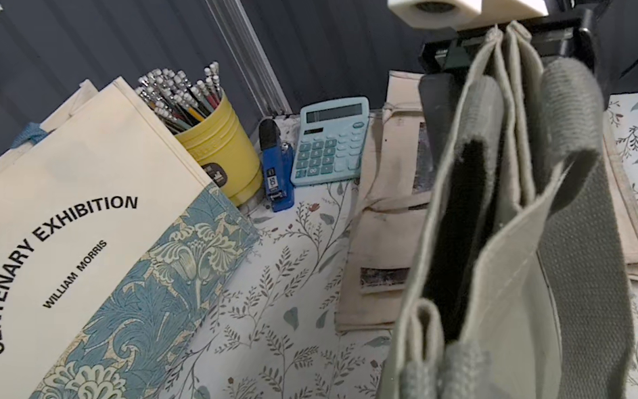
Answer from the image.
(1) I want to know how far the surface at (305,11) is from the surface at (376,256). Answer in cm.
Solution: ~47.0 centimeters.
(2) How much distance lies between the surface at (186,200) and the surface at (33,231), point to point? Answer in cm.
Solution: ~15.1 centimeters.
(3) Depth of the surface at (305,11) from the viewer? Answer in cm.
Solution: ~79.3 centimeters.
